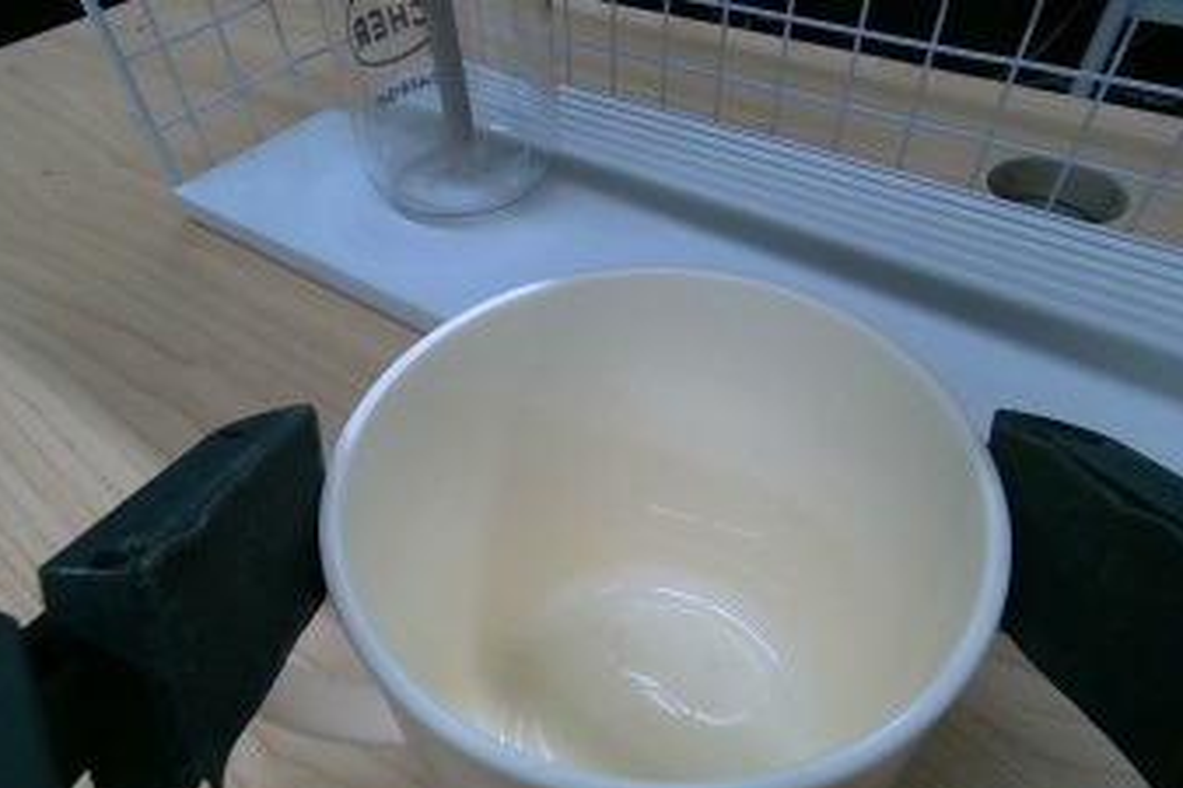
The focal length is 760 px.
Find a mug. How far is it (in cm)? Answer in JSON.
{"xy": [666, 530], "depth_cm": 14.8}
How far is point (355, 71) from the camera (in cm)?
22.7
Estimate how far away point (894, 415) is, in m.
0.102
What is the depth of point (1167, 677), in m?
0.069
